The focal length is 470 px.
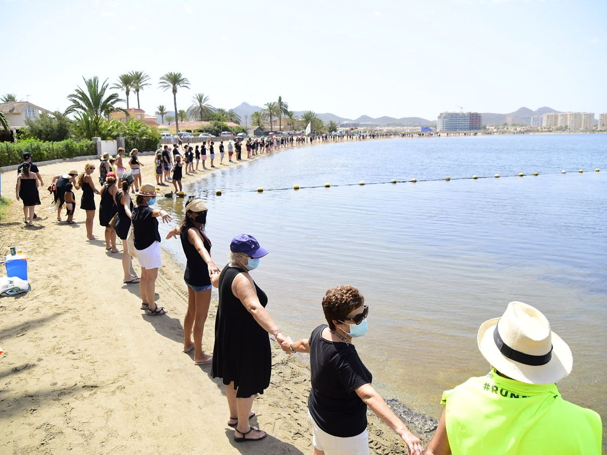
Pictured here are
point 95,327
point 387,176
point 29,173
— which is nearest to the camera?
point 95,327

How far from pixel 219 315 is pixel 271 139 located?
185 ft

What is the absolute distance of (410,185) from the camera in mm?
26372

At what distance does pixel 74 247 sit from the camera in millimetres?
9994

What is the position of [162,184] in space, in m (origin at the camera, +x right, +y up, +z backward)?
(-6.51, 1.98, -21.82)

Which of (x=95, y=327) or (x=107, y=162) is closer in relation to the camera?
(x=95, y=327)

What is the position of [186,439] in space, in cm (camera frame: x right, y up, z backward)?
(-100, -181, -404)

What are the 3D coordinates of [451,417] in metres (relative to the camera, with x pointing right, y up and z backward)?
(0.64, -0.82, -2.01)

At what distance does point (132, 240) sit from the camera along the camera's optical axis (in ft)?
20.6

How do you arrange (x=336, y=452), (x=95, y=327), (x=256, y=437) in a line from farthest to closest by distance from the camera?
1. (x=95, y=327)
2. (x=256, y=437)
3. (x=336, y=452)

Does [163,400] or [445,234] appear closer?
[163,400]

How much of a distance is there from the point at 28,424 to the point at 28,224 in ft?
29.7

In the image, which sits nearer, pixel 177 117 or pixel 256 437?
pixel 256 437

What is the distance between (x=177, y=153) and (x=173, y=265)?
1285cm

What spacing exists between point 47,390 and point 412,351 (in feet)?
13.7

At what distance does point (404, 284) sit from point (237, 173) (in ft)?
72.1

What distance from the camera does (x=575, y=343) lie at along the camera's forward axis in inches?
256

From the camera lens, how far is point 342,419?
2732mm

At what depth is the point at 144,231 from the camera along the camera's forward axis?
20.2 feet

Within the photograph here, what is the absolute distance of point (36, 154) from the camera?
26.0m

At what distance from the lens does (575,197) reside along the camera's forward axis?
871 inches

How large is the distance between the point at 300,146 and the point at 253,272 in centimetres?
7023

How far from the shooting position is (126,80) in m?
67.1
